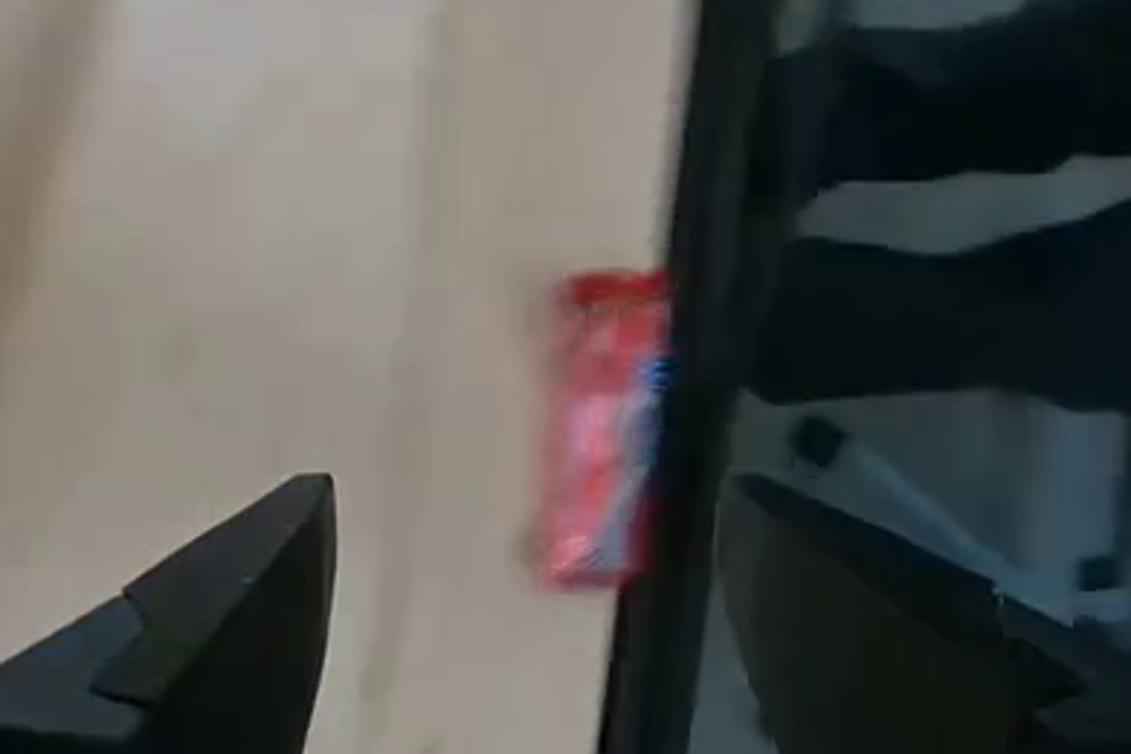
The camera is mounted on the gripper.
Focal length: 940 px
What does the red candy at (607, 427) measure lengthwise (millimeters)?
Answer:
63
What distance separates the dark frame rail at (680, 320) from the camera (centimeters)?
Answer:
19.0
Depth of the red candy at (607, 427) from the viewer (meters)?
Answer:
0.188
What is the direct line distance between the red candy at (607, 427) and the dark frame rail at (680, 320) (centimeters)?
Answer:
2.6
